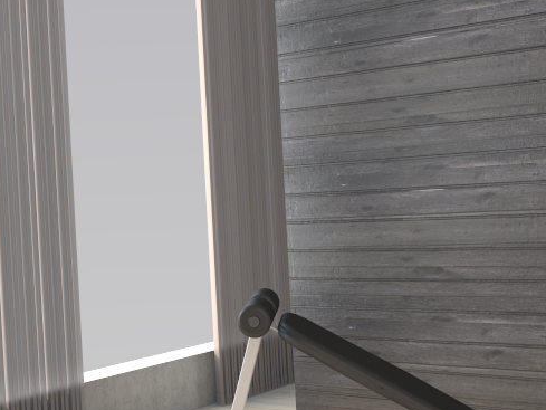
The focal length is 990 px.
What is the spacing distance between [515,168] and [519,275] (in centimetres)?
41

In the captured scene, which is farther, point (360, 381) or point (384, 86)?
point (384, 86)

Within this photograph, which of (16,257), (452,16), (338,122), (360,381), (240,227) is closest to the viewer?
(360,381)

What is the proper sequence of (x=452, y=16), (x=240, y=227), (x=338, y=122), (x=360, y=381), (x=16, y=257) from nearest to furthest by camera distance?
1. (x=360, y=381)
2. (x=16, y=257)
3. (x=452, y=16)
4. (x=338, y=122)
5. (x=240, y=227)

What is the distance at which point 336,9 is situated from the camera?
4.32 meters

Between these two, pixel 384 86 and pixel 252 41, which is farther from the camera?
pixel 252 41

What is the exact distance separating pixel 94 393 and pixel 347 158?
149cm

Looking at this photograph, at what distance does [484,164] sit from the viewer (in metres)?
3.97

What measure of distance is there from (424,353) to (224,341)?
111 centimetres

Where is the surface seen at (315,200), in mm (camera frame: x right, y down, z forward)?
(185, -19, 4410)

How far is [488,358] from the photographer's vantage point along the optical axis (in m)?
4.00

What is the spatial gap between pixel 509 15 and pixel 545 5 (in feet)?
0.45

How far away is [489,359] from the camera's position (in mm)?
3994

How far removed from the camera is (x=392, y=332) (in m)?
4.23

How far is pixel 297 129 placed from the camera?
445cm

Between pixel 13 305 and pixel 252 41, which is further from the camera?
pixel 252 41

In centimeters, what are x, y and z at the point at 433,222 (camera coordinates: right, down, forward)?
(65, 7, 410)

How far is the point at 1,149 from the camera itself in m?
3.72

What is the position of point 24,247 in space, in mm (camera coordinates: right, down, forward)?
(-973, 166, 3808)

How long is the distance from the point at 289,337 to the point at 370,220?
6.10ft

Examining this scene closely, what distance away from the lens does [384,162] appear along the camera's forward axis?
13.8ft

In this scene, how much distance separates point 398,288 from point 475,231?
42cm

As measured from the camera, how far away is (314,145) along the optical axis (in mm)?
4403
